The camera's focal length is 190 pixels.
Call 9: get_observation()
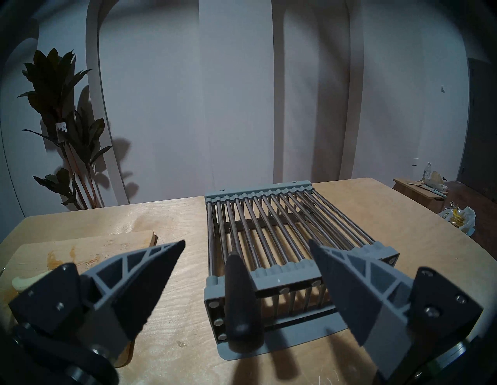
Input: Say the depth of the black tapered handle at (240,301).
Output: 0.11 m
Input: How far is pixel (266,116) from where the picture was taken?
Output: 1.39 m
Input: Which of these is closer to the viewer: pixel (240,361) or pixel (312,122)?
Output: pixel (240,361)
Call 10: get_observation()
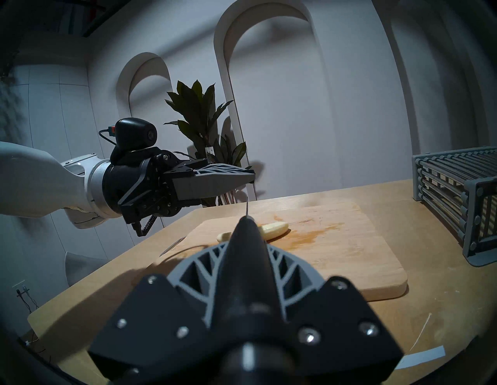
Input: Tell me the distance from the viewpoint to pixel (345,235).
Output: 0.26 m
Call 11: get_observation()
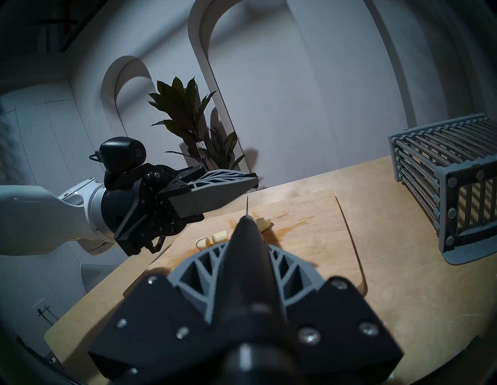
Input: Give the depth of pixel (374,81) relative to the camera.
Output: 1.10 m
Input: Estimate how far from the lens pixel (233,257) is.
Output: 0.09 m
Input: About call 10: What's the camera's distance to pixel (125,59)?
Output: 1.74 m
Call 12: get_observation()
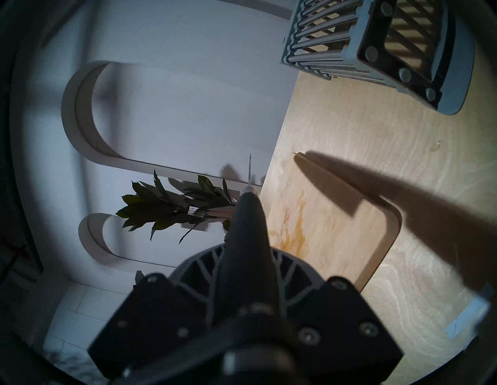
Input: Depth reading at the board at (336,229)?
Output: 0.20 m
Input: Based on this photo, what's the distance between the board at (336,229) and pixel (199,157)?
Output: 1.58 m
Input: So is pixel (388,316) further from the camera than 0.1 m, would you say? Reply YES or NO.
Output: YES
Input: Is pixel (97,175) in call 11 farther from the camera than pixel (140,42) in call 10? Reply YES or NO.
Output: YES
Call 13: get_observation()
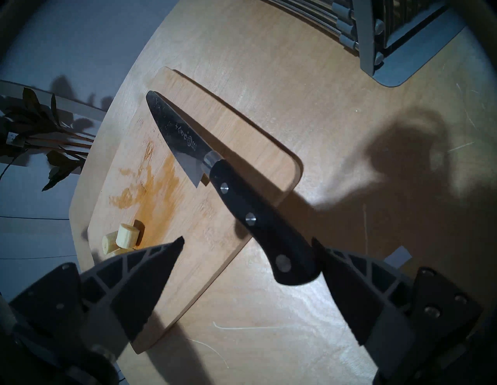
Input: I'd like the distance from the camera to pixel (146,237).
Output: 0.23 m
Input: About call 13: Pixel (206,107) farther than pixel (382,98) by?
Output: 0.06 m
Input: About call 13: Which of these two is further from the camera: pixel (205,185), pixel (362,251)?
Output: pixel (205,185)
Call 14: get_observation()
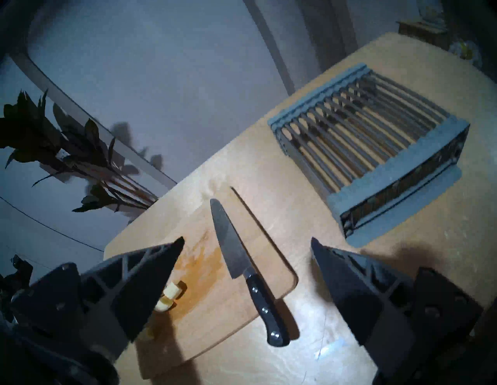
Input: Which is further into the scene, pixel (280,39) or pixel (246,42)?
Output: pixel (280,39)
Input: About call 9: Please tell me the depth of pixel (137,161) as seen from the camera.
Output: 1.52 m
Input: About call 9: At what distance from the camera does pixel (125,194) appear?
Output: 1.57 m
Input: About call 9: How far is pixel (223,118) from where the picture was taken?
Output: 1.34 m
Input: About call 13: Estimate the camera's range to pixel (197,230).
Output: 0.18 m
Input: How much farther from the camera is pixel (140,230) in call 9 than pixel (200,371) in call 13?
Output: 0.21 m
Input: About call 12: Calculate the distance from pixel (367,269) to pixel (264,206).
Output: 0.36 m
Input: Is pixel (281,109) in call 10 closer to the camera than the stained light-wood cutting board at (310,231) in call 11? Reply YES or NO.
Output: NO
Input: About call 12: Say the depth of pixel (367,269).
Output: 0.15 m
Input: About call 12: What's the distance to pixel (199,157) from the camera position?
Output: 1.65 m
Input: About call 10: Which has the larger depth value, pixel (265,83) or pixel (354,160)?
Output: pixel (265,83)
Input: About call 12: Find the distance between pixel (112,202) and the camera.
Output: 1.58 m
